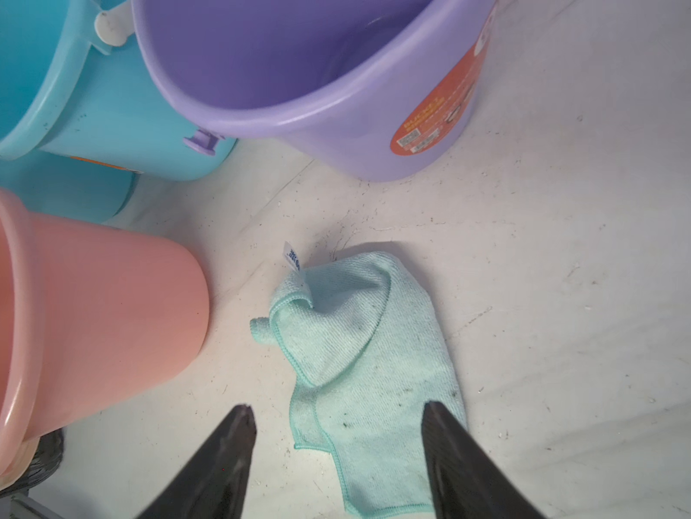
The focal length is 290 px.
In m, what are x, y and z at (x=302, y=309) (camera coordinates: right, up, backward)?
(-0.036, -0.038, -0.240)

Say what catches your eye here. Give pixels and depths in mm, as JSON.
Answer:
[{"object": "cloth", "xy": [365, 360], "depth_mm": 265}]

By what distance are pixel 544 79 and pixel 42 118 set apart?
0.373m

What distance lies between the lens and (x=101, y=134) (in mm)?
230

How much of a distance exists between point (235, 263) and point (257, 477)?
22.3 cm

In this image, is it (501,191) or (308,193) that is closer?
(501,191)

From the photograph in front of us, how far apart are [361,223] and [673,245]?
223mm

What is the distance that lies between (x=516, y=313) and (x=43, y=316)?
34.6cm

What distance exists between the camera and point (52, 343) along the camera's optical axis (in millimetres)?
200

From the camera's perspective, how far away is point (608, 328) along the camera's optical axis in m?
0.214

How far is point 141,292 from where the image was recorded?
0.268m

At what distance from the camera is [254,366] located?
329 millimetres

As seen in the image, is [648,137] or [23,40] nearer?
[648,137]

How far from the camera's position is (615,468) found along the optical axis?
211mm

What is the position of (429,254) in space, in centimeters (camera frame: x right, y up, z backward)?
(7.4, 0.4, -26.2)

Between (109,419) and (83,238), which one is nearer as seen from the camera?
(83,238)

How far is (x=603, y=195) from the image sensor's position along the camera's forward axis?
0.715 feet

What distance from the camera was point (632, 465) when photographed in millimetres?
208
